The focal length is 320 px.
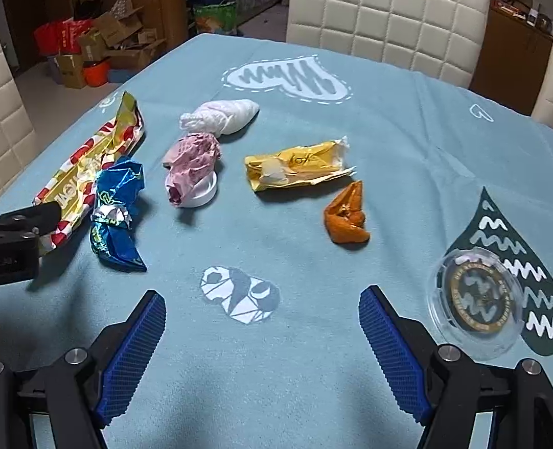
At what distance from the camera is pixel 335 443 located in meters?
0.138

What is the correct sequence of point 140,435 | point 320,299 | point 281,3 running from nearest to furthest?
point 140,435 → point 320,299 → point 281,3

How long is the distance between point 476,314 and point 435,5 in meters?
0.563

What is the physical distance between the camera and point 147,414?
14.0 cm

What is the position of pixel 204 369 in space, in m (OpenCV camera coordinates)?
(-0.040, 0.082, 0.162)

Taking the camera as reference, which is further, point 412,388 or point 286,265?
point 286,265

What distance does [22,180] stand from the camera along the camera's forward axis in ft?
0.809

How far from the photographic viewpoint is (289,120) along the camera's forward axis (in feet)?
1.040

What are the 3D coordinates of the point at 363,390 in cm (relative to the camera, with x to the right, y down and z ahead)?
(5.1, 9.6, 15.9)

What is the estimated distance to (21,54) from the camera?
221.2 cm

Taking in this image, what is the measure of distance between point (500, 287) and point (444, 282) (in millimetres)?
57

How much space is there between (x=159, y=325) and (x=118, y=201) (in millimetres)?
129

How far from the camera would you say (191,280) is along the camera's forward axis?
0.644 feet

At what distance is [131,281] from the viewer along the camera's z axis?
0.192 metres

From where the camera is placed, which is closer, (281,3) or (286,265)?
(286,265)

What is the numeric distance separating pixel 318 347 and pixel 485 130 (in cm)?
37.7

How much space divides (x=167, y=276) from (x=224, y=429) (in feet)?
0.343

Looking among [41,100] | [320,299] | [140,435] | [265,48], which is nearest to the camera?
[140,435]

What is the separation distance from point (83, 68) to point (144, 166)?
2.350 m

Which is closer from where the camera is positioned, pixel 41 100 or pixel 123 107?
pixel 123 107

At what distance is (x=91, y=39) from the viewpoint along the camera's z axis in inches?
64.93

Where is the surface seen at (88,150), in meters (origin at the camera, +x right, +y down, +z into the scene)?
(-0.173, -0.067, 0.248)

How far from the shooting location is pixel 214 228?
0.735 feet
